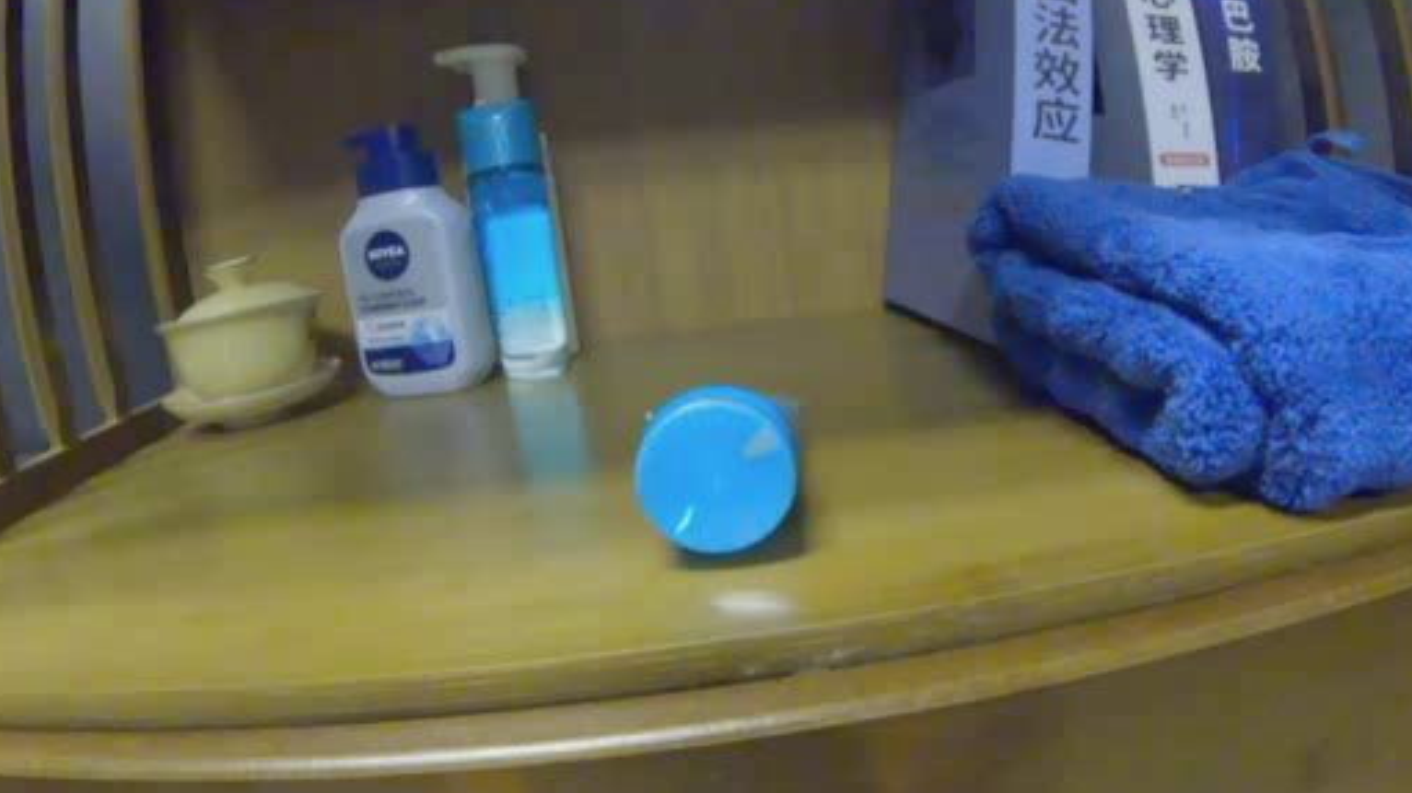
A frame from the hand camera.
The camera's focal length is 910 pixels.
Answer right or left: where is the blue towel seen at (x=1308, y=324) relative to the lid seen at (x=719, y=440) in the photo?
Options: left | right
right

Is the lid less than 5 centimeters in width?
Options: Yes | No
Yes

